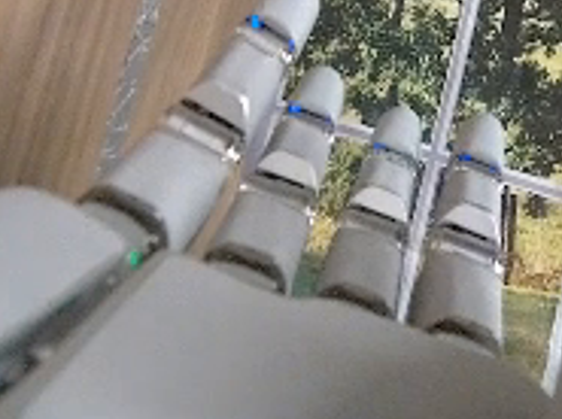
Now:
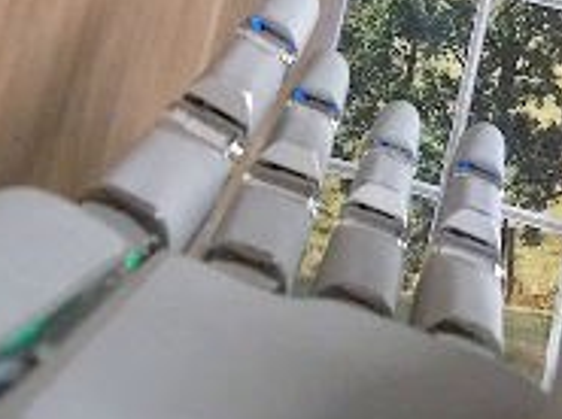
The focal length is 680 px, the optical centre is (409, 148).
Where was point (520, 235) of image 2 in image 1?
[523, 204]
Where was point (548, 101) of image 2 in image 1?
[559, 50]
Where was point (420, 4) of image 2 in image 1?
out of view
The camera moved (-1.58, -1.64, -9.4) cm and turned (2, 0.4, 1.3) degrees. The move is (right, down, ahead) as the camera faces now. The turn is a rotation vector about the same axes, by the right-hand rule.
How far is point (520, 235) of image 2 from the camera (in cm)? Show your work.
Match in image 1: (523, 204)
Lens distortion: small, but non-square pixels can throw off triangulation
Depth by eye: about 64.2 cm
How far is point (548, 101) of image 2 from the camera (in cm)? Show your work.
Match in image 1: (559, 50)
Lens distortion: small, but non-square pixels can throw off triangulation
Depth by eye: about 65.9 cm
